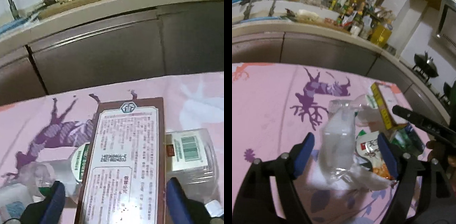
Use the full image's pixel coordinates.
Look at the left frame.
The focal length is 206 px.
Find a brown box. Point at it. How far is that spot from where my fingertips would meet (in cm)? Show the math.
Where the fingertips would meet: pixel (116, 190), depth: about 12.9 cm
Brown box: pixel (125, 176), depth: about 13.3 cm
Ahead = object depth - fingertip depth = 13.3 - 12.9 = 0.4 cm
Right of the fingertips: about 0.6 cm
Down from the fingertips: about -0.9 cm
Total distance = sqrt(ahead^2 + right^2 + down^2) = sqrt(0.4^2 + 0.6^2 + (-0.9)^2) = 1.2 cm
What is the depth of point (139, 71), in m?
0.619
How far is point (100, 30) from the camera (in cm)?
51.5
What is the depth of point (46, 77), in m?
0.567
